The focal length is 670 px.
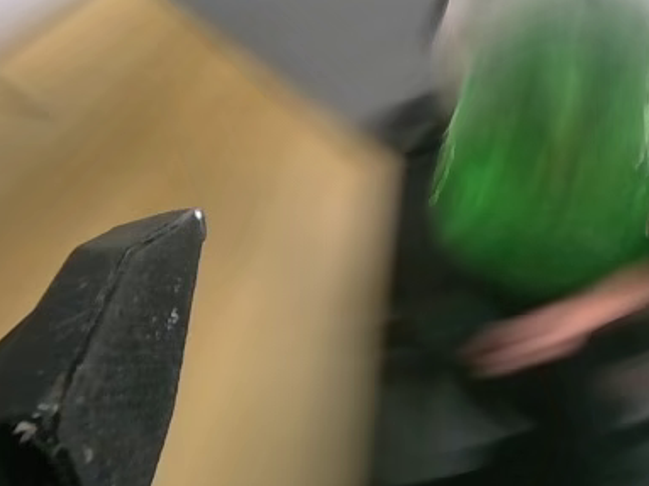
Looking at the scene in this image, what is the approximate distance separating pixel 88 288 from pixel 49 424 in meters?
0.017

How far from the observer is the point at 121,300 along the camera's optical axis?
74 mm

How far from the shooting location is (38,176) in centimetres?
37.5

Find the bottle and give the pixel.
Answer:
(560,129)

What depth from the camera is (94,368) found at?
0.068 m

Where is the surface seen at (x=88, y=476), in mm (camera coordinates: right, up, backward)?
(-22, -22, -67)

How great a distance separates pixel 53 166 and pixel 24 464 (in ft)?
1.157

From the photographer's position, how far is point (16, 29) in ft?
1.457

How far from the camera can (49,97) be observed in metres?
0.420

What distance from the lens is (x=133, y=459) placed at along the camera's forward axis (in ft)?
0.250

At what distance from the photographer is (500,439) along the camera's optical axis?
2.371 feet

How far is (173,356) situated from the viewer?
0.090m

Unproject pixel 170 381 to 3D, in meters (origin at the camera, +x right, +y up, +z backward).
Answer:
(-0.019, -0.017, -0.088)
